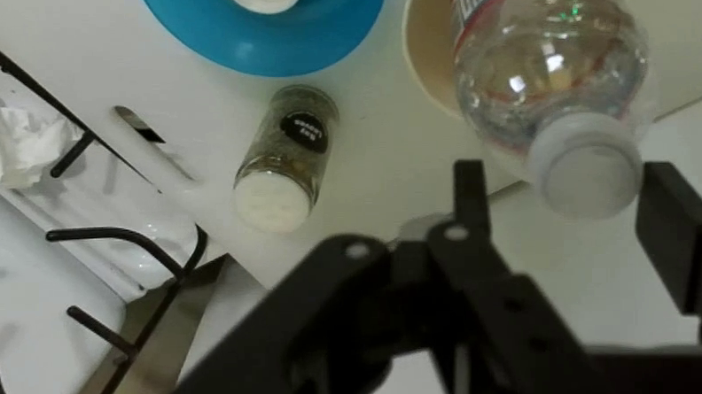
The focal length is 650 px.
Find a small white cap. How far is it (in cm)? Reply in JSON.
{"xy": [272, 198], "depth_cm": 33.0}
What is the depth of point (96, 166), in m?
0.472
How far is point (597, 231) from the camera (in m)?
0.380
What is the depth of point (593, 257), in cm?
36.7
